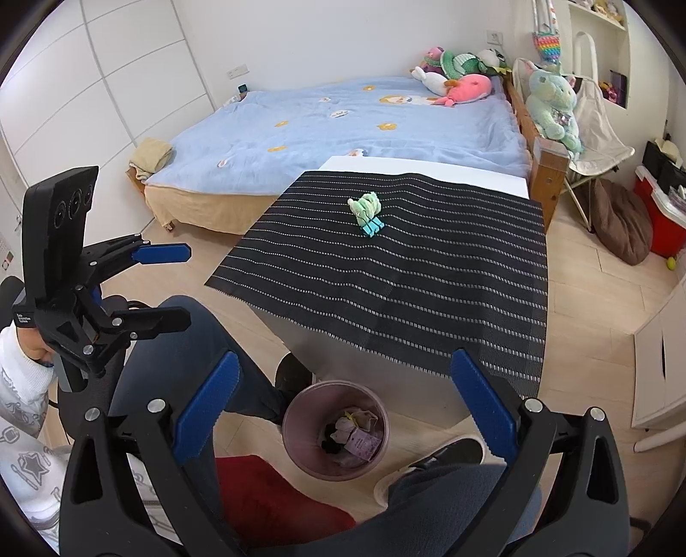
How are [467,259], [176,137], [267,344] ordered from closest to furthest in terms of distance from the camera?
1. [467,259]
2. [267,344]
3. [176,137]

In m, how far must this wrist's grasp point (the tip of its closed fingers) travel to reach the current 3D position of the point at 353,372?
0.359

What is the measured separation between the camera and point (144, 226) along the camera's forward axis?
166.9 cm

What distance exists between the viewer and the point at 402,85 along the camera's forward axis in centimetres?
110.5

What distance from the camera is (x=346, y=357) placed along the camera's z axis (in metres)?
0.399

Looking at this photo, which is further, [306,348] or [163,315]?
[306,348]

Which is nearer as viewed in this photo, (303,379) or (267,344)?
(303,379)

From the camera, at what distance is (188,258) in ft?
0.729

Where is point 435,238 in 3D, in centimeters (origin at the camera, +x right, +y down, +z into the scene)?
(11.5, -5.0, 31.2)

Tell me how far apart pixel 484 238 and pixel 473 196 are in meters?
0.092

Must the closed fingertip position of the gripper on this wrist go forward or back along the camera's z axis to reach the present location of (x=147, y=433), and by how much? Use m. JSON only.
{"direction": "back", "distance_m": 0.078}

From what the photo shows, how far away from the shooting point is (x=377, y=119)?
0.836m

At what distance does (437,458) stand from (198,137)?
5.843 ft

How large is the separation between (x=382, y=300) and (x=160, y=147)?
1604mm

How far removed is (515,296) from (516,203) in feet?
0.573

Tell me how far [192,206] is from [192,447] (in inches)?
47.04

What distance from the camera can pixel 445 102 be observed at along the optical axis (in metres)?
0.856

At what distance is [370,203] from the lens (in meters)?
0.338

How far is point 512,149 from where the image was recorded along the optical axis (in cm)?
44.2

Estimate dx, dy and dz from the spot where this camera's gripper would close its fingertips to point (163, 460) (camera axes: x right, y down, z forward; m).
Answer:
(-0.048, 0.011, -0.085)

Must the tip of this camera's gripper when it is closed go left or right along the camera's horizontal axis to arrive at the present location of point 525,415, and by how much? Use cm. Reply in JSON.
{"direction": "right", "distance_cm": 5.6}

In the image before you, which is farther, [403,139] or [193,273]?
[193,273]

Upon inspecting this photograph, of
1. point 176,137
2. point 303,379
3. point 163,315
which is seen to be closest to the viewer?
point 163,315

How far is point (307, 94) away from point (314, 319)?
1604mm

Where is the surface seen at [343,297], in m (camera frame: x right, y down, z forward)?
(0.001, 0.021, 0.282)

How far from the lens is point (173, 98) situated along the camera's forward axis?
1484 millimetres

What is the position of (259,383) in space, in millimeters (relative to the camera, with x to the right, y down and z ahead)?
(-148, 186, 426)
